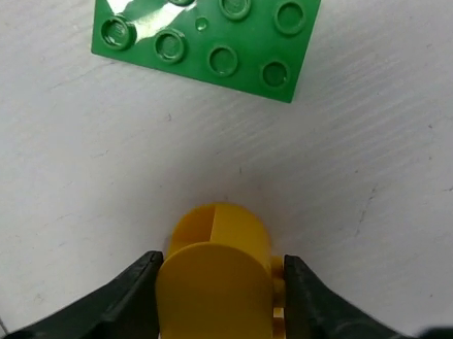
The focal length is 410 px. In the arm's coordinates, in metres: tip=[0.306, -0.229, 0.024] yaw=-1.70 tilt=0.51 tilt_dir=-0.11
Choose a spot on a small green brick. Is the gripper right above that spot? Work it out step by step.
Small green brick: pixel (218, 26)
Going straight down, the gripper lands at: (224, 263)
Error right in the picture ≈ 0.000 m
Error up in the picture ≈ 0.080 m
Picture right, in the arm's axes = (cos(yaw), sin(yaw)) = (cos(-1.70), sin(-1.70)) = (-0.129, -0.992)
Picture up, in the arm's axes = (-sin(yaw), cos(yaw)) = (0.992, -0.129)
Move = error right · picture right + error up · picture up = 0.000 · (-0.129, -0.992) + 0.080 · (0.992, -0.129) = (0.079, -0.010) m
Target = tip + move = (0.306, -0.229) + (0.079, -0.010) = (0.385, -0.239) m
Length of the move = √(0.079² + (-0.010)²) = 0.080 m
Lined up (within 0.02 m)? 0.080 ≥ 0.02, so no
